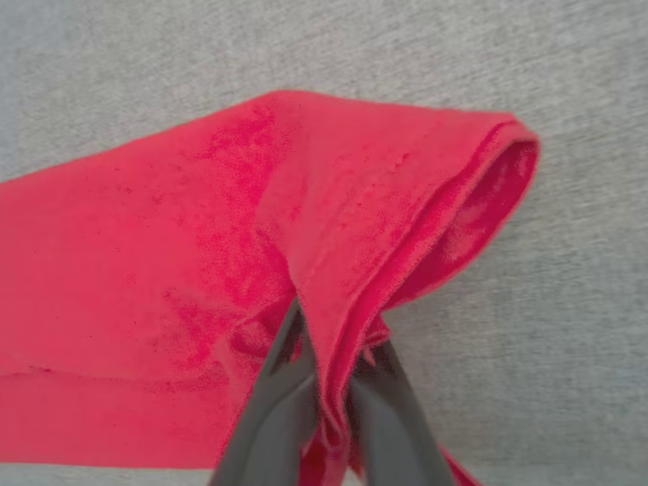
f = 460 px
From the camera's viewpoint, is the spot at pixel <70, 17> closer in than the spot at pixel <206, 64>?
no
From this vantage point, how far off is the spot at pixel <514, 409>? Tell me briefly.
The depth is 0.136 m.
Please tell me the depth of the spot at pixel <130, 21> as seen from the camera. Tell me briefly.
0.178 m or so.
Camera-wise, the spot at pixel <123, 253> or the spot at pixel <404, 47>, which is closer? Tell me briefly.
The spot at pixel <404, 47> is closer.
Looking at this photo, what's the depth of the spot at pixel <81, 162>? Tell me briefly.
0.187 m.
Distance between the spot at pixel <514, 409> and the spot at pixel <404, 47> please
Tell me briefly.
I'd say 0.113 m.
